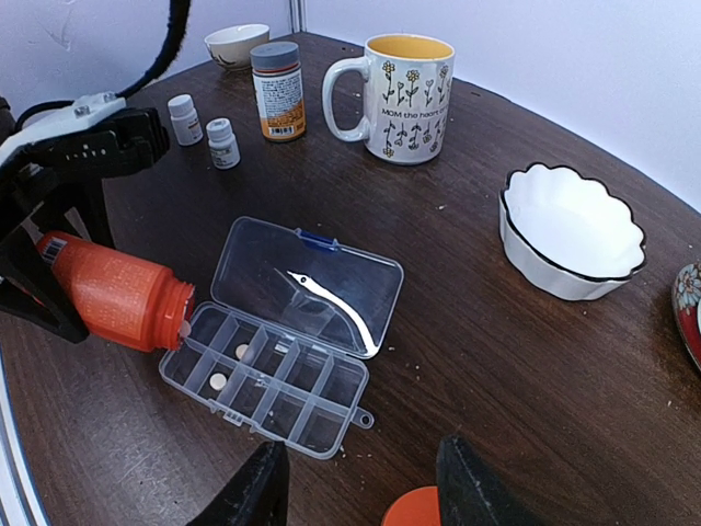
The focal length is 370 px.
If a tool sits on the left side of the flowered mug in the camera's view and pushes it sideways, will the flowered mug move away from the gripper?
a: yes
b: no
a: yes
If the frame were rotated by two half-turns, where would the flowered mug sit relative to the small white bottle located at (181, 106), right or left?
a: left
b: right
b: right
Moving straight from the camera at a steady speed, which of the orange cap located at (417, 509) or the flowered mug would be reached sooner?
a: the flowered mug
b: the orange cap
b: the orange cap
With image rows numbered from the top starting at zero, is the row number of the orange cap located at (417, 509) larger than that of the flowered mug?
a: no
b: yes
b: yes
